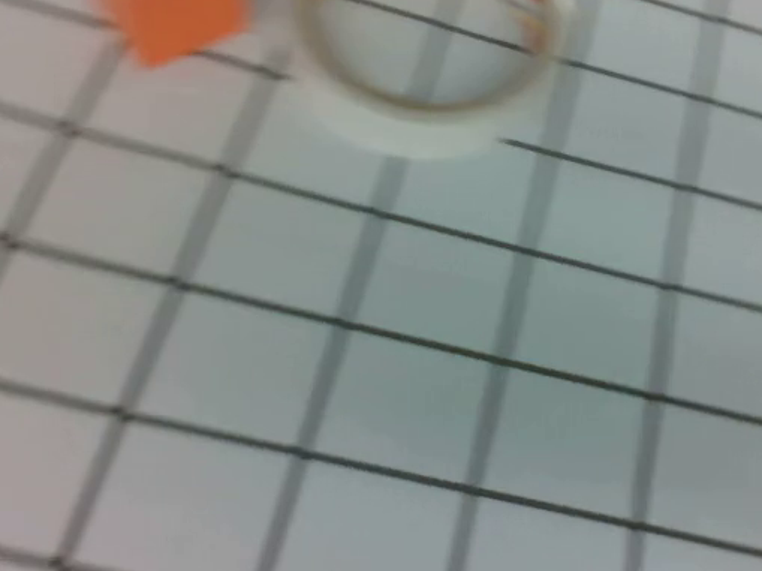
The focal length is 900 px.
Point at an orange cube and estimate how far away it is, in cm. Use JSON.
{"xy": [169, 5], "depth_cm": 27.0}
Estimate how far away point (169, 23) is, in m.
0.28
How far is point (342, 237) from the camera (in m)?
0.28
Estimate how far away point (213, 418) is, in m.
0.25
